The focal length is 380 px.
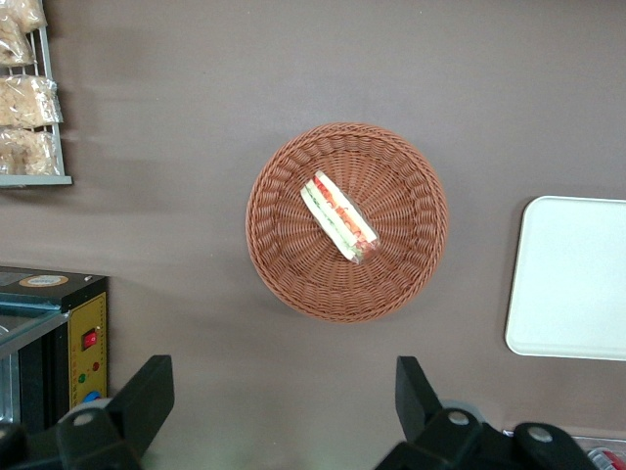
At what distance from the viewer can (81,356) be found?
56.2cm

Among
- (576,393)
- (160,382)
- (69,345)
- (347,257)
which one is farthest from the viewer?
(576,393)

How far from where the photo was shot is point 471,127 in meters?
0.580

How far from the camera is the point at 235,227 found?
611 millimetres

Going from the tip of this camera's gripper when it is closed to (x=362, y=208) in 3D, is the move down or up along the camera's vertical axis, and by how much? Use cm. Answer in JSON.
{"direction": "up", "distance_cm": 10.1}

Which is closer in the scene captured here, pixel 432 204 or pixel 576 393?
pixel 432 204

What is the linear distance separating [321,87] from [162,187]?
0.962 ft

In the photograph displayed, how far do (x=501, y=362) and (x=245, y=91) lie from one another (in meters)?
0.608

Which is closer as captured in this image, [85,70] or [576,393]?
[85,70]

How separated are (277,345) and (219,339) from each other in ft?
0.322

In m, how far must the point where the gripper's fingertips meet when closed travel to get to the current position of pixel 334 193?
0.387

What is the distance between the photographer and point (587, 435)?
65.6 centimetres

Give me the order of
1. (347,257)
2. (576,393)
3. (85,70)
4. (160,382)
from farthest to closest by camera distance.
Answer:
(576,393) → (85,70) → (347,257) → (160,382)

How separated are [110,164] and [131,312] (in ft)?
0.808

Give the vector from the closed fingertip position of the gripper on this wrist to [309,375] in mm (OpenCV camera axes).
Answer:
(2, 179, 484)

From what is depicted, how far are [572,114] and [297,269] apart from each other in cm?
48.5

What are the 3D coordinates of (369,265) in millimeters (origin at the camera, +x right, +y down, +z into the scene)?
(85, 41, 604)

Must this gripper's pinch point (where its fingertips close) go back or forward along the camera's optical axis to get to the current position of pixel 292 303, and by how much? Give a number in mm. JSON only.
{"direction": "forward", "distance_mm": 411}

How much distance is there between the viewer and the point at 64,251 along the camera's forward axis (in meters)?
0.621

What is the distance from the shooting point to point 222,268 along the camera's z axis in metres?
0.622

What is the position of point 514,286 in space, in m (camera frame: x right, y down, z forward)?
(0.323, 0.075, 0.612)

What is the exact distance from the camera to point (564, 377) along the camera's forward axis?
0.641 metres

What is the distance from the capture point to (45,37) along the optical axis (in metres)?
0.560

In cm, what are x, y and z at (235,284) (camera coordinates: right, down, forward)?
(-13.2, 7.3, 62.5)

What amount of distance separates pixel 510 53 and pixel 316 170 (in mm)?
337

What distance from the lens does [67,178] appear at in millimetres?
590

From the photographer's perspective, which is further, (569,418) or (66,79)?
(569,418)
